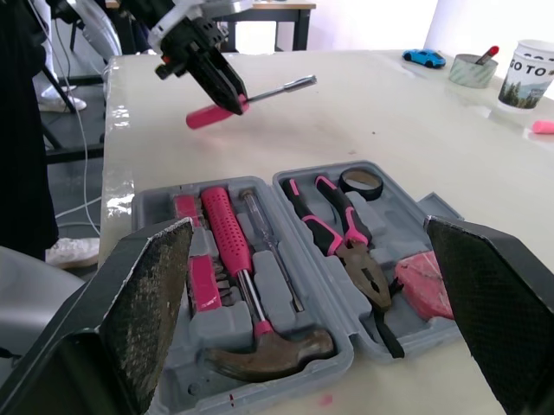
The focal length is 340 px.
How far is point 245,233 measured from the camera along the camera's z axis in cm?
28.5

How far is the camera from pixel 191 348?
0.679 feet

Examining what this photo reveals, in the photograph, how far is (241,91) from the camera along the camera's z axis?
387mm

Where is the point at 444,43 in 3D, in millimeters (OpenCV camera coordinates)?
(415, -405, 835)

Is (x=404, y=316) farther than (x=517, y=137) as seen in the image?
No

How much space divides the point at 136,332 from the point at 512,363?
0.073 metres

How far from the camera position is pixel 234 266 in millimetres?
251

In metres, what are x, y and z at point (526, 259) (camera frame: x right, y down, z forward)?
(0.050, 0.011, 0.067)

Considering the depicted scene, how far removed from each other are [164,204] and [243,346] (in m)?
0.156

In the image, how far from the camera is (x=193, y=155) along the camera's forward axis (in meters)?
0.390

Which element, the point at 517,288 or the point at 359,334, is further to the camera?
the point at 359,334

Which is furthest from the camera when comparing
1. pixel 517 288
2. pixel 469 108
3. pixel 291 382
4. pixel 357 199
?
pixel 469 108

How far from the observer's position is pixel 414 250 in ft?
0.895

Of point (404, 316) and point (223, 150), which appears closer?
point (404, 316)

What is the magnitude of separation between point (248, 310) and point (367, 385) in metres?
0.086

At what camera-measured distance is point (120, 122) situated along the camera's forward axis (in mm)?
446

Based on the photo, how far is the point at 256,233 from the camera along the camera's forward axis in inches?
11.22

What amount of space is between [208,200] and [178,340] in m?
0.133

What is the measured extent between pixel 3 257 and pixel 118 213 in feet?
0.503

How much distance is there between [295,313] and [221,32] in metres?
0.289

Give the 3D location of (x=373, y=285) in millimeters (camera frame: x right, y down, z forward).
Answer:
(70, 59, 249)

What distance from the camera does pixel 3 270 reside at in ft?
1.124

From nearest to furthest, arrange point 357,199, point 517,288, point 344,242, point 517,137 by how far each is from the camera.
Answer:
point 517,288 < point 344,242 < point 357,199 < point 517,137
